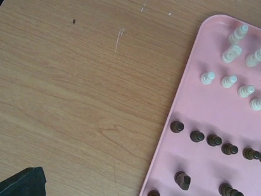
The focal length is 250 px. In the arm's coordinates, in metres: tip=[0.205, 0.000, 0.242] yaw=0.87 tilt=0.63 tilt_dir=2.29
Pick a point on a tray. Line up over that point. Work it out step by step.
Tray: pixel (176, 188)
Spot straight below the gripper: (141, 153)
Gap right in the picture ≈ 0.045 m
Gap up in the picture ≈ -0.044 m
Picture right, in the arm's axes = (cos(yaw), sin(yaw)) = (cos(0.87), sin(0.87)) = (0.645, 0.764)
Picture up, in the arm's axes = (-sin(yaw), cos(yaw)) = (-0.764, 0.645)
Move = gap right × picture right + gap up × picture up = 0.045 × (0.645, 0.764) + (-0.044) × (-0.764, 0.645) = (0.063, 0.006) m
Target = tip + move = (0.205, 0.000) + (0.063, 0.006) = (0.268, 0.006) m
Distance to move = √(0.063² + 0.006²) = 0.063 m
Lined up to begin with (within 0.02 m)? 0.063 ≥ 0.02, so no
